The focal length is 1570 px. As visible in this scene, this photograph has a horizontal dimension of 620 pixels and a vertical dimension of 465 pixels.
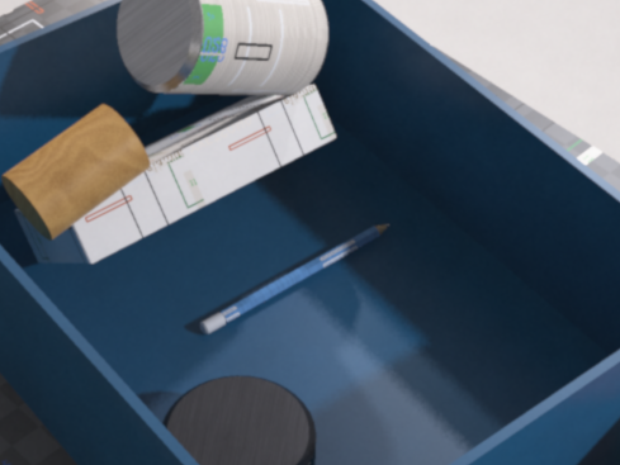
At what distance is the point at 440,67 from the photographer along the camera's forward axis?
955 mm

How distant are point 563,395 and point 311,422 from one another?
156mm

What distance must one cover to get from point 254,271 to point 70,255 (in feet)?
0.39

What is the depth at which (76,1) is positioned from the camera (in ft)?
3.86

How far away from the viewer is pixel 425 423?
2.970ft

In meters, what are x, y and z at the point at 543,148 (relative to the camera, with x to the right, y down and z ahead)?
(0.135, -0.049, 0.906)

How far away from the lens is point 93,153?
0.87m

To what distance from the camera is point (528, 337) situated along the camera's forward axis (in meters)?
0.95

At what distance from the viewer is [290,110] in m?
0.98

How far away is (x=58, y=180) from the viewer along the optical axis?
86.3 centimetres

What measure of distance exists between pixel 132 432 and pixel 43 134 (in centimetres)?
29.3

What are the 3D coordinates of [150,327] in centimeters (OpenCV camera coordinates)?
(-9.6, 5.7, 95.3)

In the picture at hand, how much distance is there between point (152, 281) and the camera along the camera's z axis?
3.210 ft

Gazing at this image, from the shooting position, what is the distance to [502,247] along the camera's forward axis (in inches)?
38.86

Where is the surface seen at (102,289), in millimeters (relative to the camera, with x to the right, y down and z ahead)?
(-127, 35, 973)

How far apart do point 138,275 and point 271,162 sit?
0.11 meters
